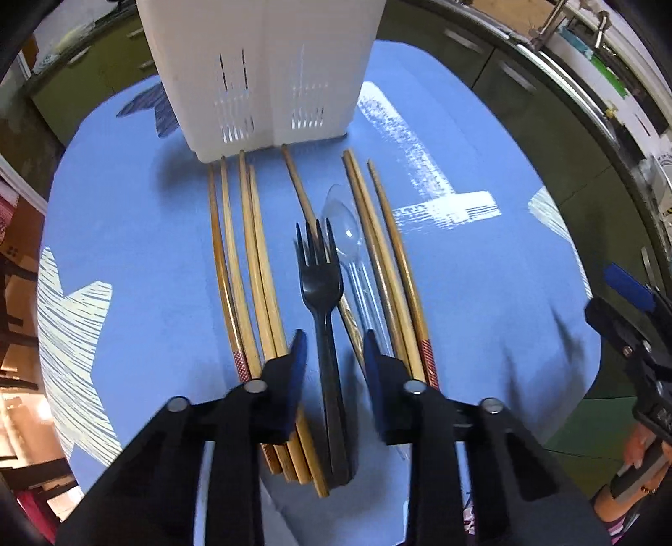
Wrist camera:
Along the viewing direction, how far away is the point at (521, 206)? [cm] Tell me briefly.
Along the camera's viewing axis, the point at (521, 206) is 21.3 cm out.

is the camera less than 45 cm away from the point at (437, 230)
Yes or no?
Yes.

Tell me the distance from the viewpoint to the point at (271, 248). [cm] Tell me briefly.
The range from the camera to the point at (271, 248) is 16.6 cm.

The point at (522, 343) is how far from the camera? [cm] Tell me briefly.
The range from the camera to the point at (522, 343) is 16.8 cm.

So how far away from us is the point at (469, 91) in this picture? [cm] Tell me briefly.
The point at (469, 91) is at a depth of 27.7 cm.

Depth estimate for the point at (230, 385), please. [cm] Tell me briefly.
The distance from the camera to the point at (230, 385) is 13.7 cm.

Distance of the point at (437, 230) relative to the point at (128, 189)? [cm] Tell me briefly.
As the crow flies, the point at (128, 189) to the point at (437, 230) is 26.7 cm.

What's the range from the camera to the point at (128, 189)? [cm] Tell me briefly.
From the viewpoint of this photo, the point at (128, 189) is 16.8 cm away.

